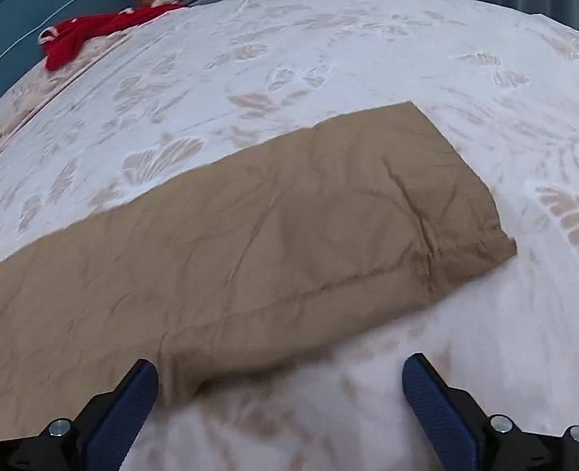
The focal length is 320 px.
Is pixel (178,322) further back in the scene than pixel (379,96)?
No
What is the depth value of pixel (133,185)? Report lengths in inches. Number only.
9.5
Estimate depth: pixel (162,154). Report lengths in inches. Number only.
10.1
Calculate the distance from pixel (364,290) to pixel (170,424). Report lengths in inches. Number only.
4.0
